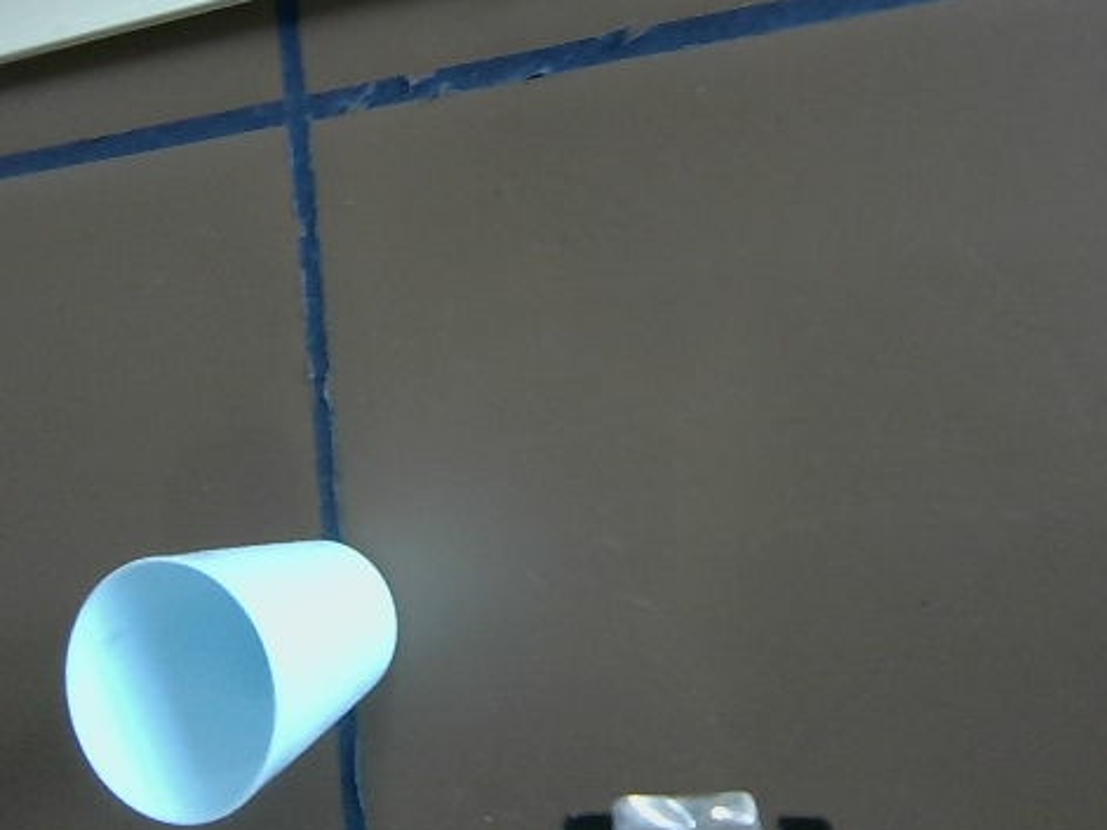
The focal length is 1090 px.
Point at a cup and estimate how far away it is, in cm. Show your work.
Position in the image: (285, 657)
Endpoints: (139, 563), (305, 749)
Size in pixels = √((305 − 139)² + (749 − 563)²) = 249 px
Actual size ≈ 6.8 cm
Distance = focal length × actual size / size in pixels = 1090 × 6.8 / 249 = 29.8 cm
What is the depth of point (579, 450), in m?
0.342
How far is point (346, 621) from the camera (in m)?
0.319
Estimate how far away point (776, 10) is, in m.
0.327
